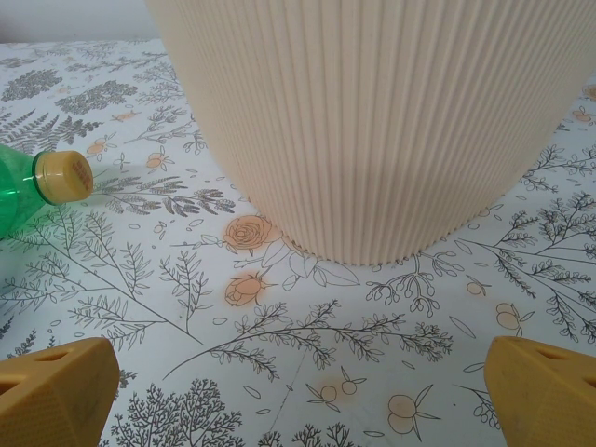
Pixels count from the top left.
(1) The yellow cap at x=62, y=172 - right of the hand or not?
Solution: no
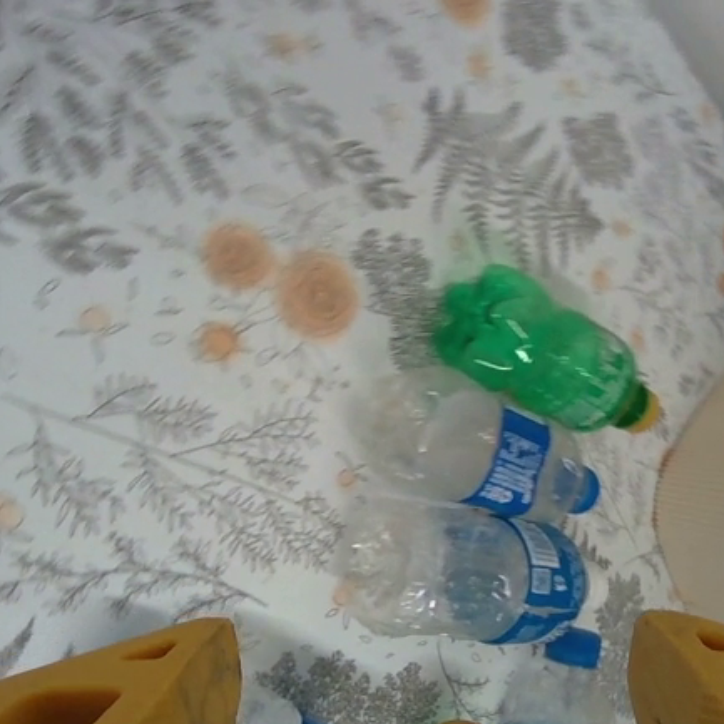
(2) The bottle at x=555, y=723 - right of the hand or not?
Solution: yes
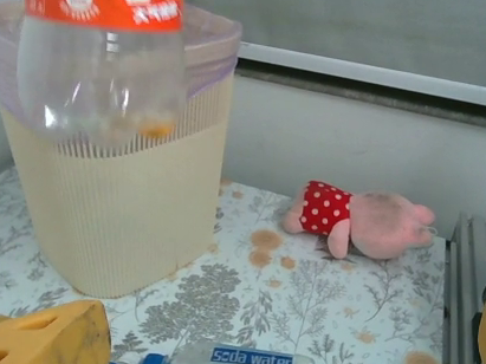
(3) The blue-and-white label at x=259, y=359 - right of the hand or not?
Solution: no
